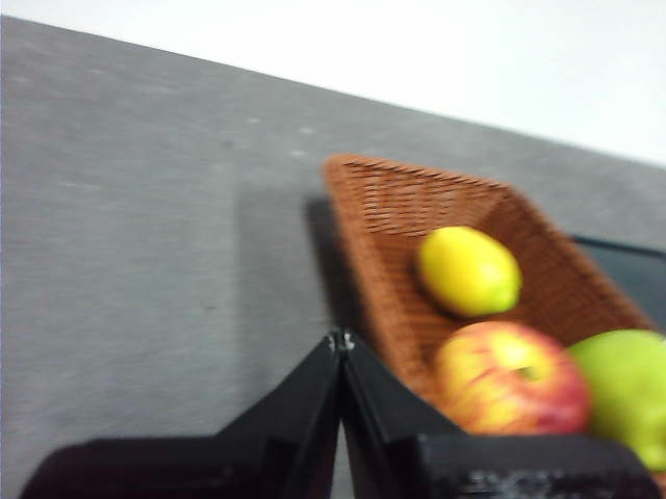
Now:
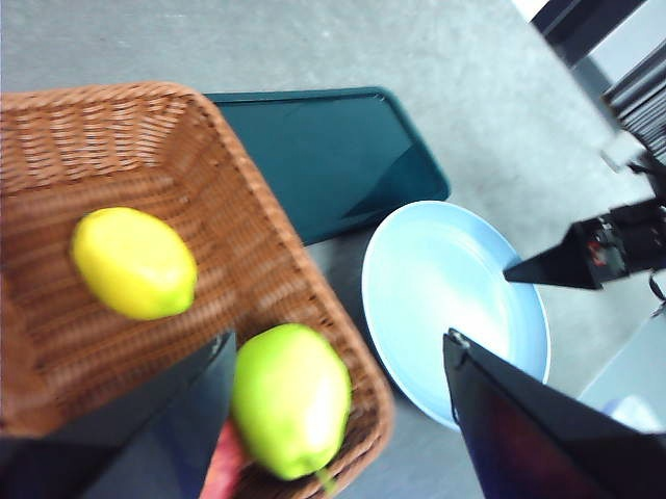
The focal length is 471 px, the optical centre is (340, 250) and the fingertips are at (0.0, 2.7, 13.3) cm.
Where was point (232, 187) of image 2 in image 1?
[538, 250]
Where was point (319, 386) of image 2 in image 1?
out of view
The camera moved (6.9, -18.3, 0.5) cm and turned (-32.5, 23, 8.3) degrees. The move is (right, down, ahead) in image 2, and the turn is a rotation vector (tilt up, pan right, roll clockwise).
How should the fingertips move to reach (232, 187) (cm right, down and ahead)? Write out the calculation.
Same point in image 1: (538, 250)
Lens distortion: small
With the camera's turn undone = (538, 250) rotated by (32.5, -23, -8.3) degrees = (327, -59)
Shift in y = -59 - 187 = -246 px
Pixels from centre = -59 - 250 = -309 px
Depth = (focal length × move down - pixels from centre × move ahead) / shift = (471 × (-18.3) - (-309) × 0.5) / (-246) = (-8619.3 - (-154.5)) / (-246) = -8464.8 / (-246) = 34.4 cm
Right of the camera = (x - centre x) × depth / focal length = (232 - 340) × 34.4 / 471 = -7.9 cm
Down from the camera = (y - centre y) × depth / focal length = (187 - 250) × 34.4 / 471 = -4.6 cm
Offset = (right, down, depth) - fingertips = (-7.9, -4.6, 34.4) - (0.0, 2.7, 13.3) = (-7.9, -7.3, 21.1) cm
Between the fingers? no
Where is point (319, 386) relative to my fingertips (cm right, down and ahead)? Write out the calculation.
Same point in image 1: out of view, so can't triangulate
Depth by eye ≈ 27.0 cm
Right of the camera = (x - centre x) × depth / focal length = (319 - 340) × 27.0 / 471 = -1.2 cm
Down from the camera = (y - centre y) × depth / focal length = (386 - 250) × 27.0 / 471 = 7.8 cm
Offset = (right, down, depth) - fingertips = (-1.2, 7.8, 27.0) - (0.0, 2.7, 13.3) = (-1.2, 5.1, 13.7) cm
Between the fingers? no
